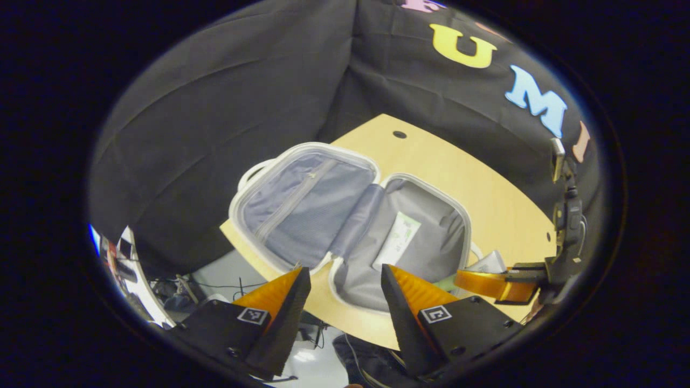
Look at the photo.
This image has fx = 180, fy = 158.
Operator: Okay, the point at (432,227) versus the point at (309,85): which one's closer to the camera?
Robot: point at (432,227)
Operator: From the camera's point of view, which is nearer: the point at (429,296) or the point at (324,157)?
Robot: point at (429,296)
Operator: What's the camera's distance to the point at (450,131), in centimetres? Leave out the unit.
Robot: 78.6
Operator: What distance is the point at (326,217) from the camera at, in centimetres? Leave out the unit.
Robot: 31.9
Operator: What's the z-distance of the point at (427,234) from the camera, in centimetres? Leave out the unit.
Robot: 35.3
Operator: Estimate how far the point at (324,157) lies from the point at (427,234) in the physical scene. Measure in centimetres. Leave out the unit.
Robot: 32.7
